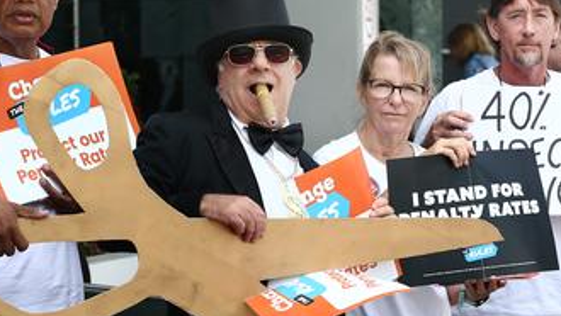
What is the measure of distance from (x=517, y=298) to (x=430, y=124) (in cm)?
64

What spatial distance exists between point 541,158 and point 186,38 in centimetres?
700

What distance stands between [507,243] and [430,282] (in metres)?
0.36

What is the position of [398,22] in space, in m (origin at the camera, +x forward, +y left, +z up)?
(10.53, -0.71, 0.81)

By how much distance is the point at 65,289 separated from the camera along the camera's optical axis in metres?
4.69

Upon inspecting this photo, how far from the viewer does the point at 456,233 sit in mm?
4449

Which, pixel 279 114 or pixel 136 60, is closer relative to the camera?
pixel 279 114

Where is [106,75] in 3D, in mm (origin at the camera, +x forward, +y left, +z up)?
(4319, 430, 204)

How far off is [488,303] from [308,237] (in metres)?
1.65

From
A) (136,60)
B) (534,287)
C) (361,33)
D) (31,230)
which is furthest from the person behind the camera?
(136,60)

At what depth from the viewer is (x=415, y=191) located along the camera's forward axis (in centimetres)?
506

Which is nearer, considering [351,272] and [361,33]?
[351,272]

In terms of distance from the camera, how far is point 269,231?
14.1ft

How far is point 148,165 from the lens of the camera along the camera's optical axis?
4466 mm

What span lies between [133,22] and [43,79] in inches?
338

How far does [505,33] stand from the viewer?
591cm

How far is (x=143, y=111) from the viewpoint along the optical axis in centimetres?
1266

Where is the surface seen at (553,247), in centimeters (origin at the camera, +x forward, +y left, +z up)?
(521, -80, -26)

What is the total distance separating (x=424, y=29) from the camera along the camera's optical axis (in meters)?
10.5

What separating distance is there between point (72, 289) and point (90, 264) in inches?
102

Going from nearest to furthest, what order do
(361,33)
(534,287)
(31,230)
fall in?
1. (31,230)
2. (534,287)
3. (361,33)

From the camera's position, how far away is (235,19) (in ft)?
14.8
